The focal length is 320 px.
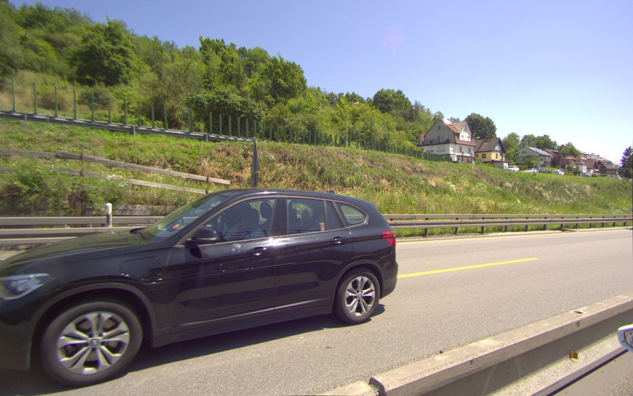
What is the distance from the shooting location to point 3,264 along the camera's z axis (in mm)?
6322

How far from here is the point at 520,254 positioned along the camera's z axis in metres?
9.16

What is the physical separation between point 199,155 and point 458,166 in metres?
30.2

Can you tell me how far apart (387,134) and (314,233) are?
45345mm

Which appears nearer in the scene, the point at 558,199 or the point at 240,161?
the point at 240,161

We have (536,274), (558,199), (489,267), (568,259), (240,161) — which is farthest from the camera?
(558,199)

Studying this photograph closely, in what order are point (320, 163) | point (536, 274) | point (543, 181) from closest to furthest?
1. point (536, 274)
2. point (320, 163)
3. point (543, 181)

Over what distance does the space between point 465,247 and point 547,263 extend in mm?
2455

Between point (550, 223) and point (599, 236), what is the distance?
17.9ft

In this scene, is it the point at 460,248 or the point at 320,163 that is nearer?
the point at 460,248

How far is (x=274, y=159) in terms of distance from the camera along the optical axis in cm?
1836

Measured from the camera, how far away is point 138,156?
14380 millimetres

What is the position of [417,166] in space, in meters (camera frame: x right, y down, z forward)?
(8.63, -2.87, 28.52)

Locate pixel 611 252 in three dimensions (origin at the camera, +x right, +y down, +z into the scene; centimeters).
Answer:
(910, 155, 1009)

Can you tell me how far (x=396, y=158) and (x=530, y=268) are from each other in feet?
72.2

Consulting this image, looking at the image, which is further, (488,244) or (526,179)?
(526,179)

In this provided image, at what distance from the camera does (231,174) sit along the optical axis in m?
16.7

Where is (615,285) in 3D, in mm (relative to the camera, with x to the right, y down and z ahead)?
(5483, 1510, 5996)

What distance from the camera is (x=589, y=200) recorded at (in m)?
47.8

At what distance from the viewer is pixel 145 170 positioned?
12540mm

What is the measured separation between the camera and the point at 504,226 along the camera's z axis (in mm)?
17418

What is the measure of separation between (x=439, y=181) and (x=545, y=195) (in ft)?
75.7

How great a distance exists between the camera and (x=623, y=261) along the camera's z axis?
8.53 meters
